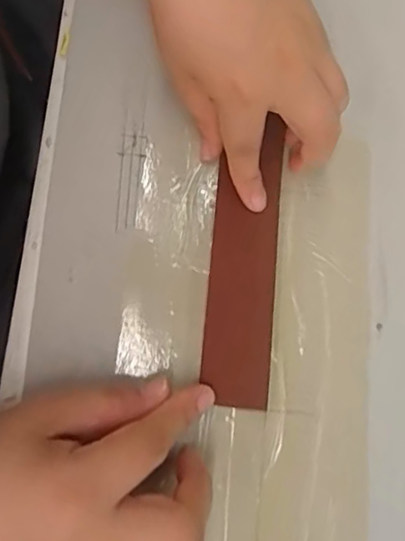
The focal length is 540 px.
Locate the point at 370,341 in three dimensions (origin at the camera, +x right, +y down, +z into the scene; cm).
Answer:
(8.9, 3.5, 30.4)

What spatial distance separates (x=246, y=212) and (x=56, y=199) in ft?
0.350

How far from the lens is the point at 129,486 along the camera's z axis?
25.2cm

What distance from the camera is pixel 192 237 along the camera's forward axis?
0.301 metres

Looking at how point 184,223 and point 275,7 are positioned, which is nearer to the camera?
point 275,7

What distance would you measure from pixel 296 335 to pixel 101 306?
4.16 inches

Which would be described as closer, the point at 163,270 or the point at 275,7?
the point at 275,7

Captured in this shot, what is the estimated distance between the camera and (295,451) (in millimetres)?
305

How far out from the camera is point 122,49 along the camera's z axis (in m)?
0.303

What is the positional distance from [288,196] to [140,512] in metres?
0.163

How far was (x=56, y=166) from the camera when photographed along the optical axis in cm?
29.9

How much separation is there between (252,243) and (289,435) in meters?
0.097

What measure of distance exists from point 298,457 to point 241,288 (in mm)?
88

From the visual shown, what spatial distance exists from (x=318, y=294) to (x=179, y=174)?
0.100 m

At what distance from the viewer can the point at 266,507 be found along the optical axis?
1.008ft

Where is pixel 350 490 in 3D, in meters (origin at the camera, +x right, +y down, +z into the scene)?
(0.074, 0.105, 0.305)

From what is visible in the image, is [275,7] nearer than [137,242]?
Yes

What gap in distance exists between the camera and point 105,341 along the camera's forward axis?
0.299 metres

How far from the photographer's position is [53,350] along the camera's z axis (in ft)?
0.979

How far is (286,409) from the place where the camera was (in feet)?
0.993

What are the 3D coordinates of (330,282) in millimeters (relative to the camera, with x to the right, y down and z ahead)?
(70, 4, 304)
